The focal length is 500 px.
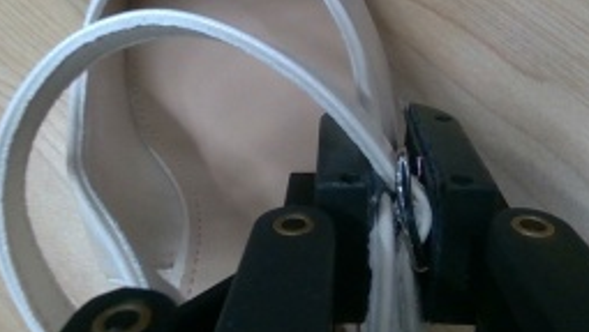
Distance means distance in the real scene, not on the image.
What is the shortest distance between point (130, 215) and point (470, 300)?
9.1cm

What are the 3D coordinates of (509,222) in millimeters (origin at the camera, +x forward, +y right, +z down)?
(71, 31, 8)

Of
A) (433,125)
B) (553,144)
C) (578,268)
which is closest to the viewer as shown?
(578,268)

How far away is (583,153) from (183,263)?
11.8 cm

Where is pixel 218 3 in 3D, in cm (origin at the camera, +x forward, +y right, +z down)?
(14.9, -2.3, -4.9)

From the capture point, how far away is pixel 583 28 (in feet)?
0.461

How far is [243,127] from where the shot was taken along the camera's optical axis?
152 millimetres

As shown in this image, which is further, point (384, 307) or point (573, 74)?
point (573, 74)

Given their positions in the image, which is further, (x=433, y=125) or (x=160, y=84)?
(x=160, y=84)

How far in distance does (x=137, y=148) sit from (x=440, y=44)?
0.094 metres

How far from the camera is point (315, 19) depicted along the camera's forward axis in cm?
14.1

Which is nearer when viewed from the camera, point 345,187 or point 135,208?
point 345,187

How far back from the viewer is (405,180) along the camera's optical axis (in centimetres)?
8.8

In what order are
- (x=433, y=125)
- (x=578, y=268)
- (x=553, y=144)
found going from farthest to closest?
(x=553, y=144) → (x=433, y=125) → (x=578, y=268)

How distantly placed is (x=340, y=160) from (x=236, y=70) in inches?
2.99

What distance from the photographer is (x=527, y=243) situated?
2.60 inches

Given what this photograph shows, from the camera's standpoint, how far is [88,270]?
15.7 cm

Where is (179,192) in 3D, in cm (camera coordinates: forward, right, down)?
(15.3, -3.4, 0.8)

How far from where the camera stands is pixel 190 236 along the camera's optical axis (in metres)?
0.151

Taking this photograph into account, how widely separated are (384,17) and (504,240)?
4.10 inches

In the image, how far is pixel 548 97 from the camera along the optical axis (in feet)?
0.456

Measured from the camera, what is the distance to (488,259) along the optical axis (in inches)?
2.66
